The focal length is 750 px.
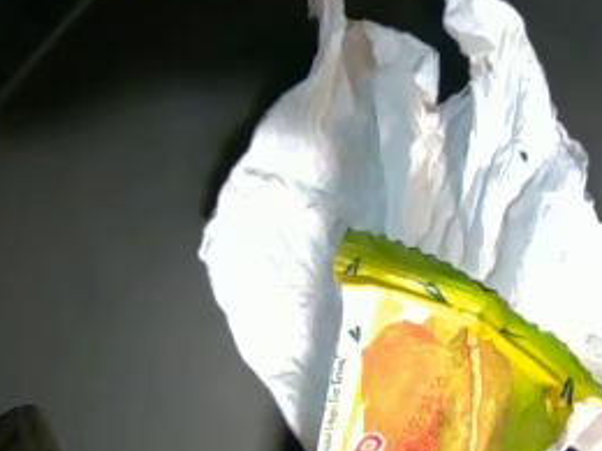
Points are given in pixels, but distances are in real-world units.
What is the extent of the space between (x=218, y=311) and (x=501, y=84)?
8.3 centimetres

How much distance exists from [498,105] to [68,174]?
0.10 meters

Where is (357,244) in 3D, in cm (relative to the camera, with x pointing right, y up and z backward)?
(1.0, -0.3, -12.7)

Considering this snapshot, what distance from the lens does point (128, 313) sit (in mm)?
182

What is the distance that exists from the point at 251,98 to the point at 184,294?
4.8cm

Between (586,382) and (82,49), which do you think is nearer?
(586,382)

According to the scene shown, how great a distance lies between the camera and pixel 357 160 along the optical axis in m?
0.16

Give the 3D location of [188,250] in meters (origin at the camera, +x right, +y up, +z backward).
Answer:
(-0.025, -0.006, -0.179)

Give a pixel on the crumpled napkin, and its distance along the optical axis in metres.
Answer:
(468,200), 0.154 metres

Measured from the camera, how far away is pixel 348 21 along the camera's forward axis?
154mm

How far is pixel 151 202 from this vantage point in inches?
6.95

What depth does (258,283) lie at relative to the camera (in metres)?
0.16

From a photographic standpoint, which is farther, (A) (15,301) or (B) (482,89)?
(A) (15,301)

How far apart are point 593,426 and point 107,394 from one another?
0.11 m

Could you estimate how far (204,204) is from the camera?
0.579 feet

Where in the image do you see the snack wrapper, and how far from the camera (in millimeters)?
(422, 431), 143 millimeters

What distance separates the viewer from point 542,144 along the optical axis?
0.15m

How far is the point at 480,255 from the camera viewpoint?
15.2cm
